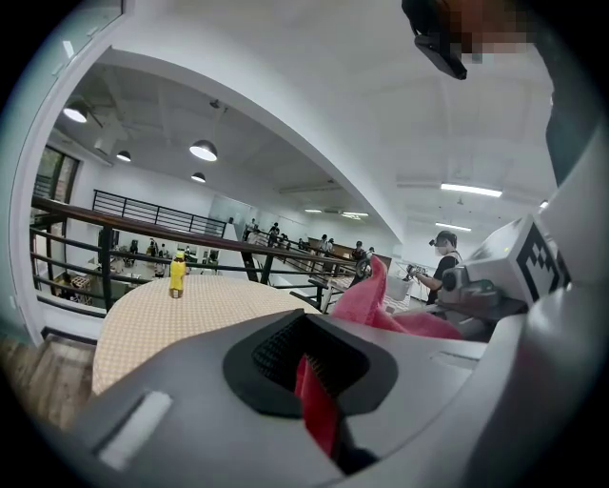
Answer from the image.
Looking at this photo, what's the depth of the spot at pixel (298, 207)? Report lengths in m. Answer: Approximately 9.42 m
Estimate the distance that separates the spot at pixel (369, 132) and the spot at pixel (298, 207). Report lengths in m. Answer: Approximately 7.11 m
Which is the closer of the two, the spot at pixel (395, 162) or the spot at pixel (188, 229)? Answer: The spot at pixel (395, 162)
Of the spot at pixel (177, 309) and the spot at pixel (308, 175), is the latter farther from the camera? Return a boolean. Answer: True
